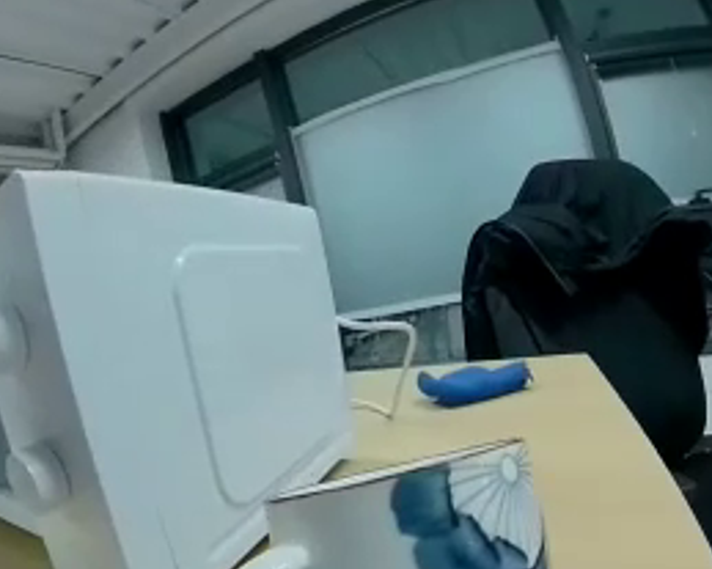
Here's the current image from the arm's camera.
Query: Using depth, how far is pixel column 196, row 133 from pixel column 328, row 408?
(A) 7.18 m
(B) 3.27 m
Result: (B) 3.27 m
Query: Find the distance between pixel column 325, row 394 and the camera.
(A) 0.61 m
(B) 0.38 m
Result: (B) 0.38 m
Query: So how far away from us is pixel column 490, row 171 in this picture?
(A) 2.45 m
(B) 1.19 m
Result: (A) 2.45 m
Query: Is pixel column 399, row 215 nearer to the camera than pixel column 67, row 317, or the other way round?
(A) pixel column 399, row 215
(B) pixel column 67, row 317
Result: (B) pixel column 67, row 317
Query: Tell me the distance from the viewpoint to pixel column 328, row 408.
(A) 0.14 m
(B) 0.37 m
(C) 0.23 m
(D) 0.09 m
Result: (B) 0.37 m
